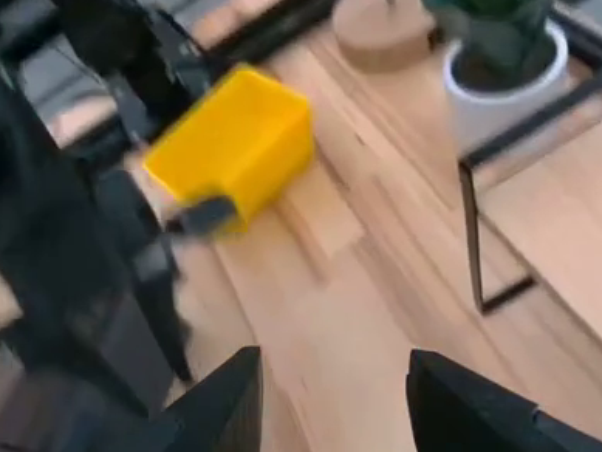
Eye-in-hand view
The distance from the camera to the small green plant is 34 cm.
The gripper's remaining advance to be level with the white cylinder is 33 cm.
In the end effector frame, the vertical misalignment between the approach axis and the white cylinder is 4 cm up.
With respect to the gripper tips, the lateral displacement of the white cylinder is 14 cm right.
The sideways and vertical offset from the gripper's axis to the small green plant is 13 cm right and 10 cm up.
